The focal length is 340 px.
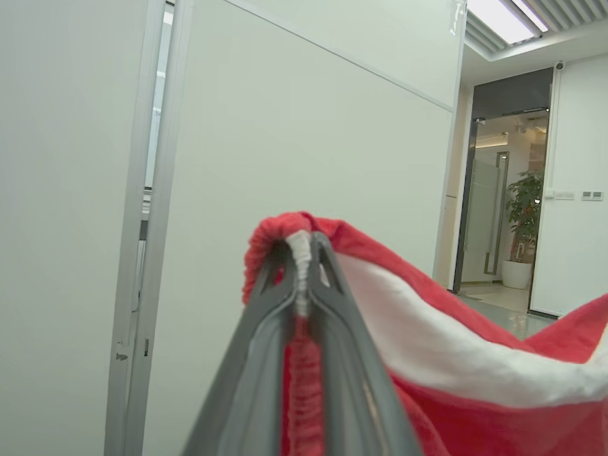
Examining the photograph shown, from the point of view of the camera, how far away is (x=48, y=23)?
54.8 centimetres

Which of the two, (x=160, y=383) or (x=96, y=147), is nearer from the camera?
(x=96, y=147)

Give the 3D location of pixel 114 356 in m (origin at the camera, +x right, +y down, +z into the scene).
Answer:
(-0.377, 0.257, 0.655)

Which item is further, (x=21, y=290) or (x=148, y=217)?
(x=148, y=217)

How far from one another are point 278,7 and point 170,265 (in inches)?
28.77

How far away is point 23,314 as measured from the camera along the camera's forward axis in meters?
0.559

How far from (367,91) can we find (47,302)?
1.015 m

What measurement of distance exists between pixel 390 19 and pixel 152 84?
83.2cm

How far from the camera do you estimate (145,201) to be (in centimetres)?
69.3

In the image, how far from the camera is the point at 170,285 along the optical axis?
2.376ft

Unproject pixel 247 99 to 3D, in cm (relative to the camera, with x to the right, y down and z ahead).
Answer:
(-14.0, -31.8, 82.6)

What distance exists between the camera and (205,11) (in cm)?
74.3

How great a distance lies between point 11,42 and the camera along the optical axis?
0.516 meters

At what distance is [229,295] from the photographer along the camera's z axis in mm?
813

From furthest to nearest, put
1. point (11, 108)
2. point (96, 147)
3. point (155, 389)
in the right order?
point (155, 389) > point (96, 147) > point (11, 108)

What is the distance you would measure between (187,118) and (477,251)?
13.381 ft

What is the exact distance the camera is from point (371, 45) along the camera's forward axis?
1.080m

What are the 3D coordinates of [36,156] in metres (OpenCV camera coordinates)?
(-0.462, -0.125, 0.556)

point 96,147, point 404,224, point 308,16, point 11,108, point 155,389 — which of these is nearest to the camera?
point 11,108

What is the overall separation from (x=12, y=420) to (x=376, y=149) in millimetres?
1143

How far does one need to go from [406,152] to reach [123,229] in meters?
0.982

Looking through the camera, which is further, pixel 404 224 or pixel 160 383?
pixel 404 224

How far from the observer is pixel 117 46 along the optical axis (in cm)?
62.3
